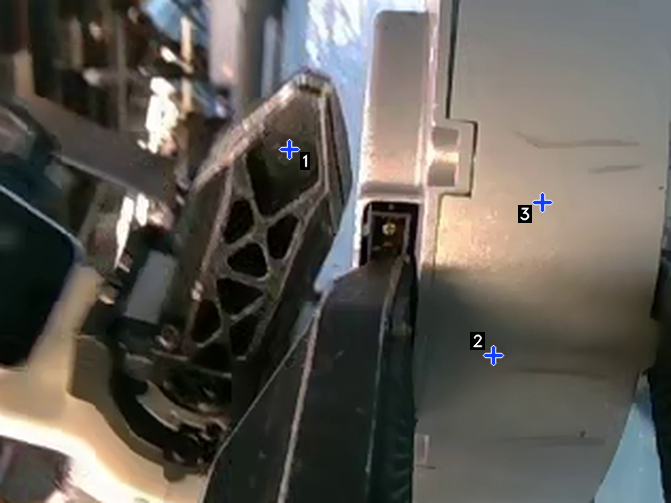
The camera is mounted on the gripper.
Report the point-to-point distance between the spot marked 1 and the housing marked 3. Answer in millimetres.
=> 68 mm
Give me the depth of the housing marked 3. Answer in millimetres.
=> 85 mm
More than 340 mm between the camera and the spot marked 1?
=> no
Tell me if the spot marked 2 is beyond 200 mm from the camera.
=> no
